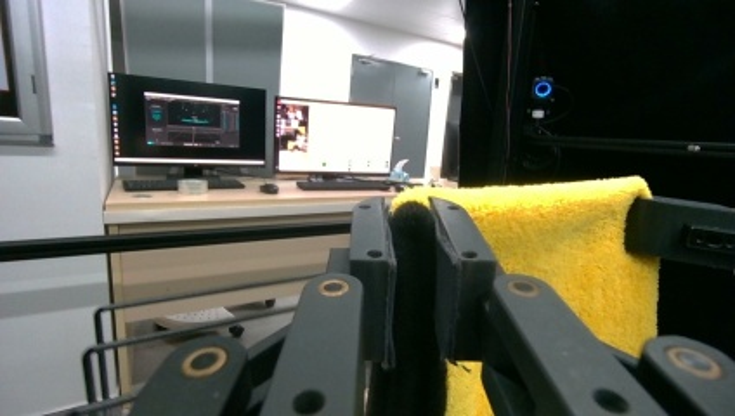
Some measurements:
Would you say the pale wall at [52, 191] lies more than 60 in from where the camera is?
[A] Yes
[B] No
B
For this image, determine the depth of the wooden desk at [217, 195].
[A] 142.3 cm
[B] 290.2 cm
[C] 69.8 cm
A
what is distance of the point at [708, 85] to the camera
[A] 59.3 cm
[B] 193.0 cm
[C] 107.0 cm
C
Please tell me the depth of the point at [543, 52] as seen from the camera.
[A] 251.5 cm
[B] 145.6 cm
B
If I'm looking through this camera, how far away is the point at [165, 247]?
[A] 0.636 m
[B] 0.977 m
B
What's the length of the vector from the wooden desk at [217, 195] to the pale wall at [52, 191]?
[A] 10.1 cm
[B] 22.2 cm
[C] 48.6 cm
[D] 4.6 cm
C
